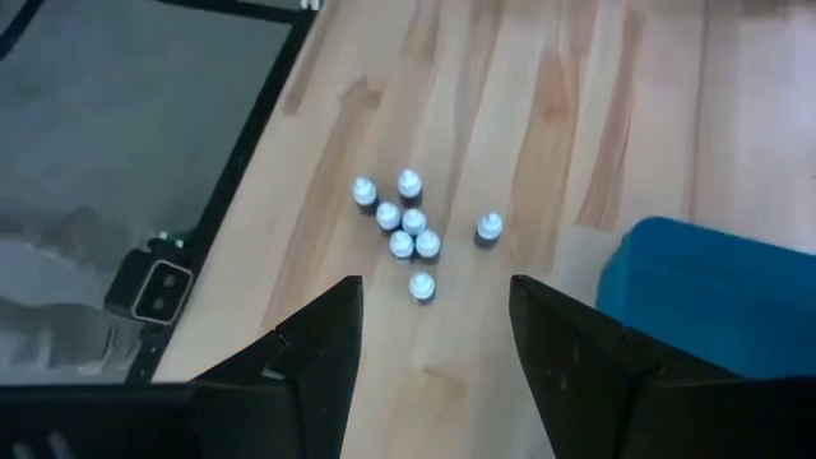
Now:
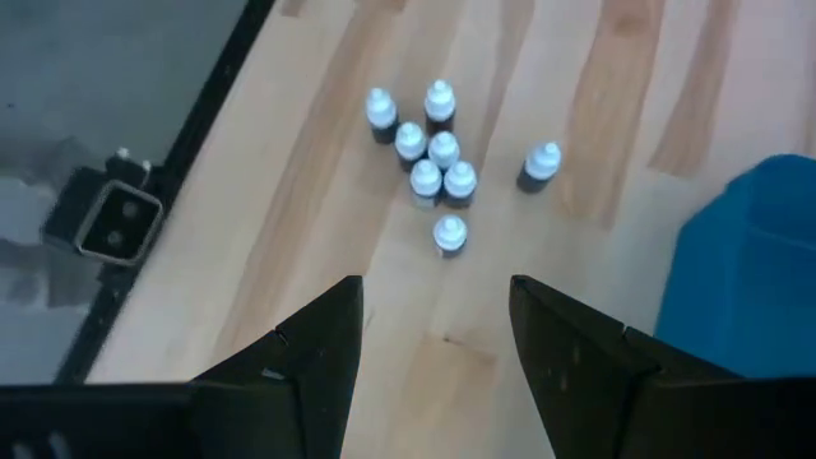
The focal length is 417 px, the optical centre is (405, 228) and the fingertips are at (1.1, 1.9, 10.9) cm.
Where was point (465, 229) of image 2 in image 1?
[432, 282]
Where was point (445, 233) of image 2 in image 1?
[417, 286]
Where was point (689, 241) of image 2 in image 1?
[606, 281]
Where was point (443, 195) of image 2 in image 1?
[416, 256]
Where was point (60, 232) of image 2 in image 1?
[119, 302]
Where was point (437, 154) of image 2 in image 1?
[409, 226]
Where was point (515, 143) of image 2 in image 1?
[470, 212]
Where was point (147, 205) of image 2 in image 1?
[181, 276]
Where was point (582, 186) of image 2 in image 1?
[524, 242]
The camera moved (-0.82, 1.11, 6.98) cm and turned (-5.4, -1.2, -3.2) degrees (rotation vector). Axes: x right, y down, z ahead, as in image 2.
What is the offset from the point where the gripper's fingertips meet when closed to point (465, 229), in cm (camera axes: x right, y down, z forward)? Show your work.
Same point in image 1: (432, 282)
Lens distortion: small
Without the rotation = (432, 282) rotated by (5.4, 1.2, 3.2) degrees = (439, 244)
Shift in x = 439 - 465 = -26 px
Pixels from centre = 439 - 405 = 34 px
Depth = (focal length * move right - pixels from centre * move ahead) / shift = (417 * (-0.82) - 34 * 6.98) / (-26) = (-341.94 - 237.32) / (-26) = -579.26 / (-26) = 22.3 cm
Right of the camera = (x - centre x) * depth / focal length = (465 - 405) * 22.3 / 417 = 3.2 cm
Down from the camera = (y - centre y) * depth / focal length = (229 - 228) * 22.3 / 417 = 0.1 cm
Offset = (right, down, depth) - fingertips = (3.2, 0.1, 22.3) - (1.1, 1.9, 10.9) = (2.1, -1.8, 11.4) cm
Between the fingers? no
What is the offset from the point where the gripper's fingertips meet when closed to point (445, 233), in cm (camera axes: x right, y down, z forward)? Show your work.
Same point in image 1: (417, 286)
Lens distortion: small
Without the rotation = (417, 286) rotated by (5.4, 1.2, 3.2) degrees = (423, 247)
Shift in x = 423 - 445 = -22 px
Pixels from centre = 423 - 405 = 18 px
Depth = (focal length * move right - pixels from centre * move ahead) / shift = (417 * (-0.82) - 18 * 6.98) / (-22) = (-341.94 - 125.64) / (-22) = -467.58 / (-22) = 21.3 cm
Right of the camera = (x - centre x) * depth / focal length = (445 - 405) * 21.3 / 417 = 2.0 cm
Down from the camera = (y - centre y) * depth / focal length = (233 - 228) * 21.3 / 417 = 0.3 cm
Offset = (right, down, depth) - fingertips = (2.0, 0.3, 21.3) - (1.1, 1.9, 10.9) = (0.9, -1.6, 10.4) cm
Between the fingers? no
